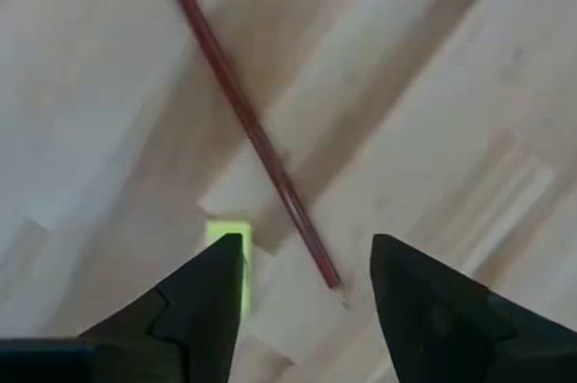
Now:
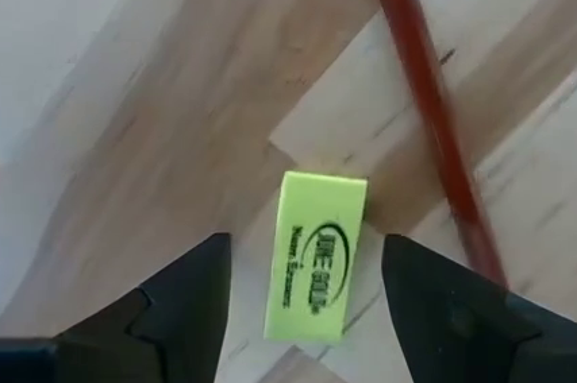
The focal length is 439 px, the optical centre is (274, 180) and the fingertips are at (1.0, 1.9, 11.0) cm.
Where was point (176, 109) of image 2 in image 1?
[145, 193]
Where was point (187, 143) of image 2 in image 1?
[152, 210]
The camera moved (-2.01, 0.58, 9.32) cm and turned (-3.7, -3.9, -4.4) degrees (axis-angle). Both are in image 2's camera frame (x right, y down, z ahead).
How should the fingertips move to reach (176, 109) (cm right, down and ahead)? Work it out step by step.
Match in image 1: (145, 193)
Lens distortion: small
With the camera's turn undone = (145, 193) rotated by (3.7, 3.9, 4.4) degrees = (177, 156)
Parallax in y = 156 − 109 = 47 px
Pixels from centre = 156 − 180 = -24 px
Depth = (focal length × move down − pixels from centre × move ahead) / parallax = (439 × 0.58 − (-24) × 9.32) / 47 = (254.62 − (-223.68)) / 47 = 478.3 / 47 = 10.2 cm
Right of the camera = (x − centre x) × depth / focal length = (176 − 274) × 10.2 / 439 = -2.3 cm
Down from the camera = (y − centre y) × depth / focal length = (109 − 180) × 10.2 / 439 = -1.6 cm
Offset = (right, down, depth) − fingertips = (-2.3, -1.6, 10.2) − (1.0, 1.9, 11.0) = (-3.3, -3.5, -0.8) cm
Is that point where the fingertips would close? no
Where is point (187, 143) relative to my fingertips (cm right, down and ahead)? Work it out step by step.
Match in image 1: (152, 210)
Lens distortion: small
With the camera's turn undone = (152, 210) rotated by (3.7, 3.9, 4.4) degrees = (183, 173)
Parallax in y = 173 − 143 = 30 px
Pixels from centre = 173 − 180 = -7 px
Depth = (focal length × move down − pixels from centre × move ahead) / parallax = (439 × 0.58 − (-7) × 9.32) / 30 = (254.62 − (-65.24)) / 30 = 319.86 / 30 = 10.7 cm
Right of the camera = (x − centre x) × depth / focal length = (187 − 274) × 10.7 / 439 = -2.1 cm
Down from the camera = (y − centre y) × depth / focal length = (143 − 180) × 10.7 / 439 = -0.9 cm
Offset = (right, down, depth) − fingertips = (-2.1, -0.9, 10.7) − (1.0, 1.9, 11.0) = (-3.1, -2.8, -0.3) cm
Is that point where the fingertips would close? no
